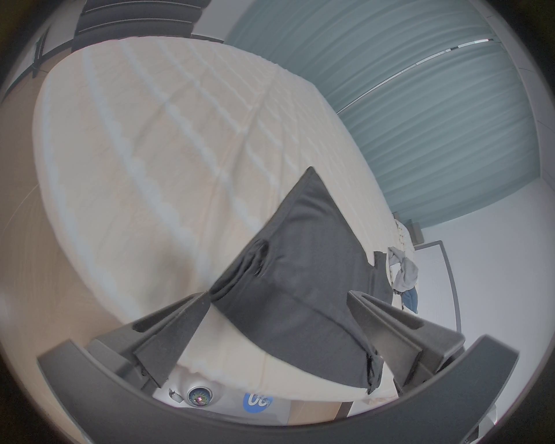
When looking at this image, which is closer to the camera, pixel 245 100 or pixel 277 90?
pixel 245 100

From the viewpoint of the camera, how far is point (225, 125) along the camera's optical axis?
0.619 feet

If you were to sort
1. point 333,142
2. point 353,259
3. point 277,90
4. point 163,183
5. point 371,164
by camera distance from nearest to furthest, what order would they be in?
point 163,183
point 353,259
point 277,90
point 333,142
point 371,164

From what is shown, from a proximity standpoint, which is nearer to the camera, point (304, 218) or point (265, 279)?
point (265, 279)

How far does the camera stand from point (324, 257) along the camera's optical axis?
245 mm

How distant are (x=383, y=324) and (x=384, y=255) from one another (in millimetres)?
617

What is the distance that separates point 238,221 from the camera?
164 mm

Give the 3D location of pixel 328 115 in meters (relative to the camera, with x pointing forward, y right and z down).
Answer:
(0.723, 0.300, -0.613)

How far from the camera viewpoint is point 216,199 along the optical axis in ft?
0.496

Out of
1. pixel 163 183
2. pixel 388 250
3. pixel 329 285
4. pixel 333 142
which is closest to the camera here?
pixel 163 183

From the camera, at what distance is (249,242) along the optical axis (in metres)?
0.167

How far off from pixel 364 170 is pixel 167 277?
41.14 inches

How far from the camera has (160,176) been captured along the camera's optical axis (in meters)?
0.117

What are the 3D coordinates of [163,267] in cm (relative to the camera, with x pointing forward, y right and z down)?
(10.3, -9.3, 3.8)

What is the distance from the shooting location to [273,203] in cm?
20.8

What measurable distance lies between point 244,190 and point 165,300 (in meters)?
0.143

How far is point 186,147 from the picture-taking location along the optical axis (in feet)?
0.466

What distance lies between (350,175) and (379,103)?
119.7 cm

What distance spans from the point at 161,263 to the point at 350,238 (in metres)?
0.361

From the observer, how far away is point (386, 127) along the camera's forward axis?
1070 millimetres

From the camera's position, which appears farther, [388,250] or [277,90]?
[388,250]

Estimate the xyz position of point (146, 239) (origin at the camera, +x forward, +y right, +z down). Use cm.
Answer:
(9.9, -10.7, 1.4)

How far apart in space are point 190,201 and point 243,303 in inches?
4.46
